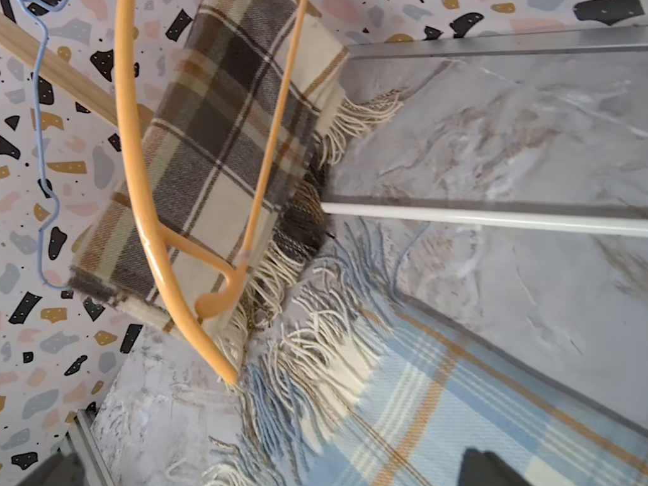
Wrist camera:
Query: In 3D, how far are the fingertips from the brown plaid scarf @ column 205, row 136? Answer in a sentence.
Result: The brown plaid scarf @ column 205, row 136 sits 387mm from the gripper's fingertips.
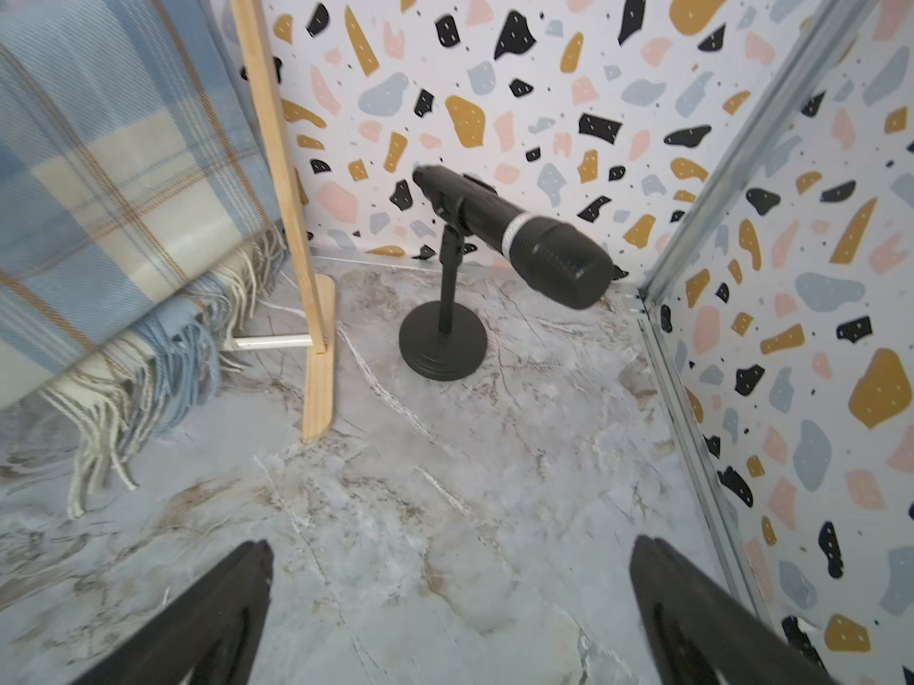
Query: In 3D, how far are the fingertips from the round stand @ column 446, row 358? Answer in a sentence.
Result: The round stand @ column 446, row 358 sits 354mm from the gripper's fingertips.
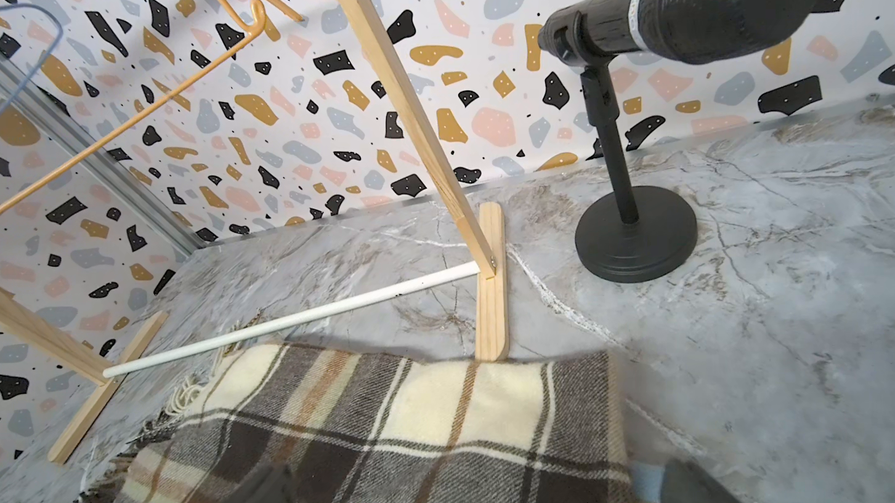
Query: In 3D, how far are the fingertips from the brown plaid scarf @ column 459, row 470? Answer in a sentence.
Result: The brown plaid scarf @ column 459, row 470 sits 202mm from the gripper's fingertips.
